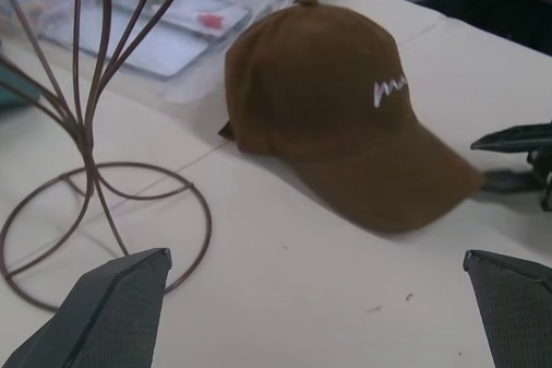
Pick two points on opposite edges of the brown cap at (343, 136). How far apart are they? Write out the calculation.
Real size: about 22.8 cm
Edge pixels: (267, 16), (404, 231)
Apparent size = sqrt((404 - 267)^2 + (231 - 16)^2) = 255 px
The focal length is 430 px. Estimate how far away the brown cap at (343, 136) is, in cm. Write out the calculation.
Depth = focal length * real size / apparent size = 430 * 22.8 / 255 = 38.4 cm
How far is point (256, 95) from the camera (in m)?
0.376
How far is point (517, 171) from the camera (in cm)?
41.5
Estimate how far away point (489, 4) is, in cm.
76.3
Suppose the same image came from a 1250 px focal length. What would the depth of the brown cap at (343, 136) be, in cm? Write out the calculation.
Depth = focal length * real size / apparent size = 1250 * 22.8 / 255 = 111.8 cm
